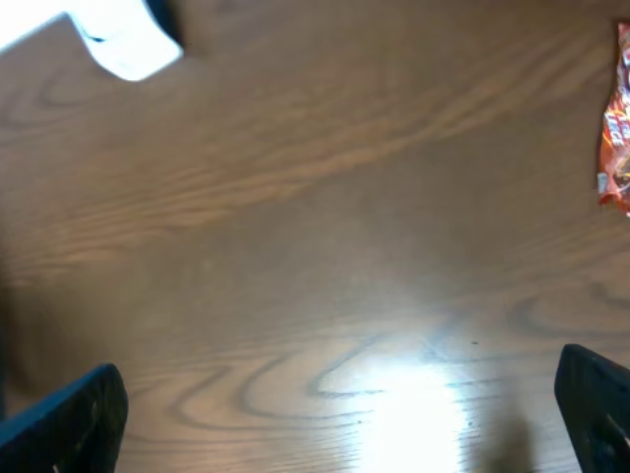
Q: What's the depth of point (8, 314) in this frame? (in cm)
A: Around 65.2 centimetres.
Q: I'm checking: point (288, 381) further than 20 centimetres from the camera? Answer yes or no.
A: Yes.
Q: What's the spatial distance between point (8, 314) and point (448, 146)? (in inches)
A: Around 26.4 inches.
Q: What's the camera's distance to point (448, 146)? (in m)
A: Around 0.439 metres.
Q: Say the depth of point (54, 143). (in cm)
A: Around 62.1 centimetres.
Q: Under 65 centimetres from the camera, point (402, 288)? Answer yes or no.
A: Yes.
